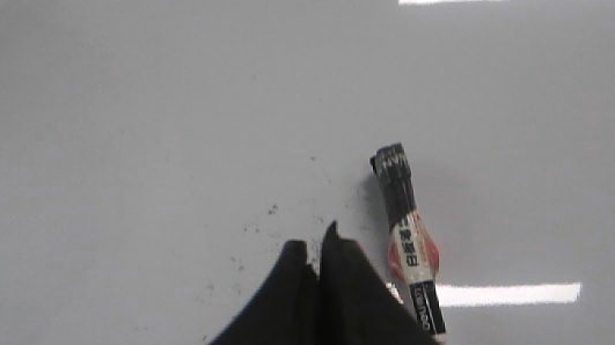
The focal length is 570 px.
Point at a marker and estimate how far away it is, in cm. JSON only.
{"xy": [411, 249], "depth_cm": 31.8}
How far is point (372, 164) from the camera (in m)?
0.345
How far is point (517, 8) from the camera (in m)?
0.390
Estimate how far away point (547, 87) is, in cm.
37.3
